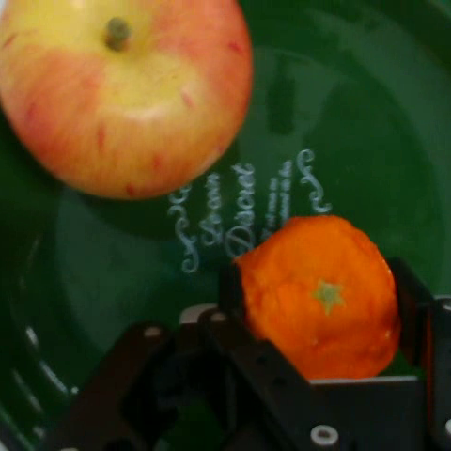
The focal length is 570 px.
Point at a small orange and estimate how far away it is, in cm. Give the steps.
Pixel: (318, 284)
Edge pixels: (246, 312), (395, 286)
Size in the image = sqrt((395 - 246)^2 + (312 - 286)^2) = 151 px
Real size: about 4.5 cm
Depth = focal length * real size / size in the image = 570 * 4.5 / 151 = 17.0 cm
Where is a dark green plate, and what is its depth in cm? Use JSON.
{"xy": [383, 124], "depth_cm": 22.1}
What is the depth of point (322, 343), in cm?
16.2
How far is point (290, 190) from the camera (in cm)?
21.7
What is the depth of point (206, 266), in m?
0.213
